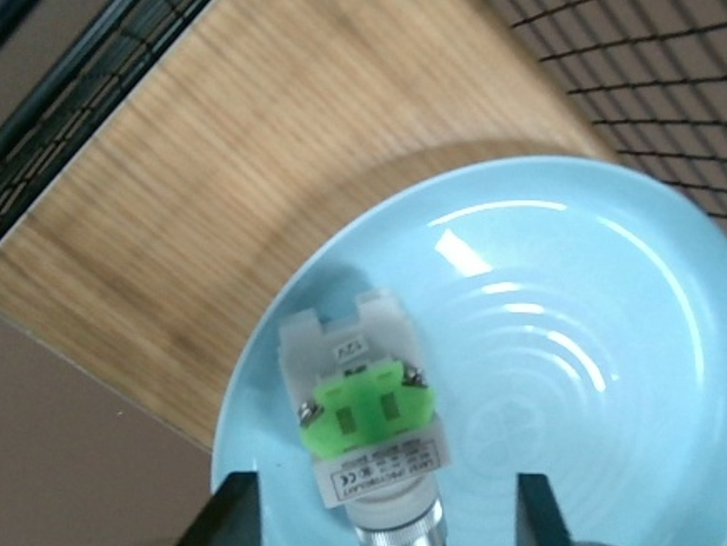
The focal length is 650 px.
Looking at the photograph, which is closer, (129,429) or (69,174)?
(69,174)

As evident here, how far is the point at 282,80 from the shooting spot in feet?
0.578

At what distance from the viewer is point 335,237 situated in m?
0.167

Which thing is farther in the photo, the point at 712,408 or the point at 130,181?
the point at 712,408

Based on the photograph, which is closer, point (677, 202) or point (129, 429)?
point (677, 202)

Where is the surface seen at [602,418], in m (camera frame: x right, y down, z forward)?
(0.082, 0.050, 0.213)

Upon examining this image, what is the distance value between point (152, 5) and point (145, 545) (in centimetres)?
32.0

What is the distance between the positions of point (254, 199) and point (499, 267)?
0.242 feet

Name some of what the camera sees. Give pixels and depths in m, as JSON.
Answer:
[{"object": "red button", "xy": [364, 431], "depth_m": 0.165}]

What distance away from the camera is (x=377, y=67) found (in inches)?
7.06

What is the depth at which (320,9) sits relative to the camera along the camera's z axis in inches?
6.82

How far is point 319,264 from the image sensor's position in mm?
171

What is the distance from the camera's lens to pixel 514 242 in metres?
0.189

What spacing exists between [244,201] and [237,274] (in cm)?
2.1

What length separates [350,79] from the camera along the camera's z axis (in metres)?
0.179

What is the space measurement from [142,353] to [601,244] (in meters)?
0.138

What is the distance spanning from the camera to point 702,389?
21.4cm

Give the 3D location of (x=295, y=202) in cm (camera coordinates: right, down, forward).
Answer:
(-1.9, -2.0, 18.5)
